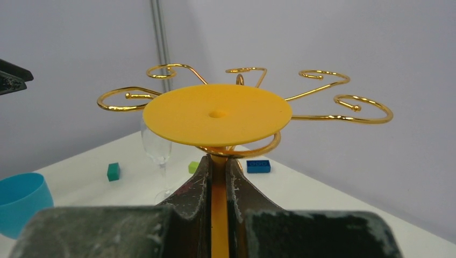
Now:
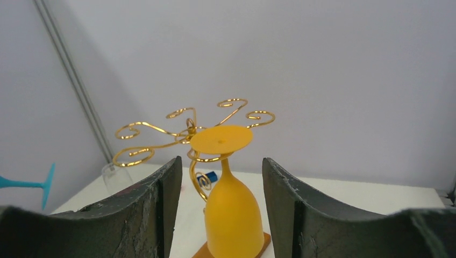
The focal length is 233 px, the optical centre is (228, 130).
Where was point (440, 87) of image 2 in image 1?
out of view
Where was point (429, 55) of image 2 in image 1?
out of view
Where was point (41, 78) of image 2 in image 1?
[127, 11]
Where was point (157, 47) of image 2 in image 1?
out of view
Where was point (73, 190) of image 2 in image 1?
[129, 130]
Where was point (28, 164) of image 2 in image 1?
[96, 93]
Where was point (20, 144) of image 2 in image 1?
[94, 72]
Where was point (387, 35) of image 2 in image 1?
out of view
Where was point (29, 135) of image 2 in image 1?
[103, 65]
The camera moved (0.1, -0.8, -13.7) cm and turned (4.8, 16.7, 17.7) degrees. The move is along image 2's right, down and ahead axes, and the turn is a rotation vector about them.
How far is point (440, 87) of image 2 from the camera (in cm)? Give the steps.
In image 1: out of view, so can't triangulate
Depth ≈ 50.8 cm
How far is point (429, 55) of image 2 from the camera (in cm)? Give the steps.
In image 1: out of view, so can't triangulate
Depth ≈ 49.0 cm
